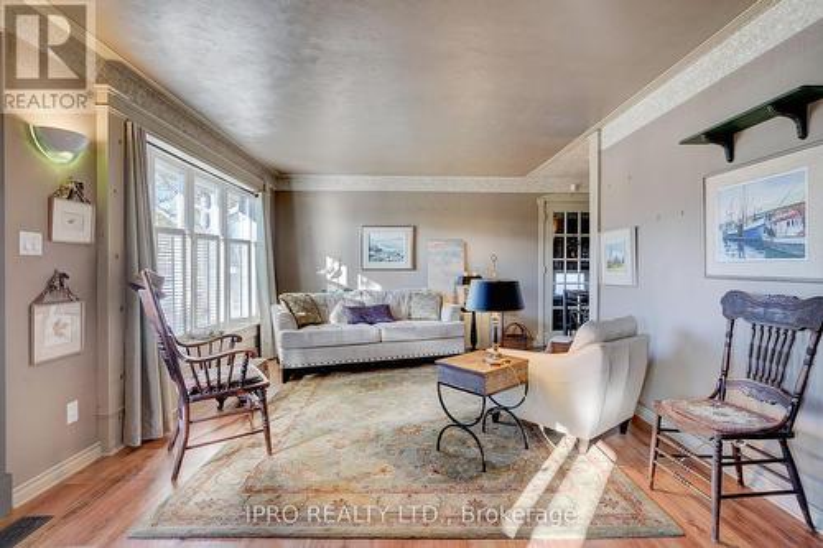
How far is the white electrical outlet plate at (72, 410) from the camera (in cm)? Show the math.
Opposite edges: (72, 400), (72, 423)
Actual size ~ 14.1 cm
Size in pixels = 423 - 400 = 23 px
Focal length ~ 400 px
Distance from the camera = focal length * actual size / size in pixels = 400 * 14.1 / 23 = 245.2 cm
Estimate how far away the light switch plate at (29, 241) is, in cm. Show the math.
Opposite edges: (31, 231), (31, 256)
Actual size ~ 13.6 cm
Size in pixels = 256 - 231 = 25 px
Distance from the camera = focal length * actual size / size in pixels = 400 * 13.6 / 25 = 217.6 cm
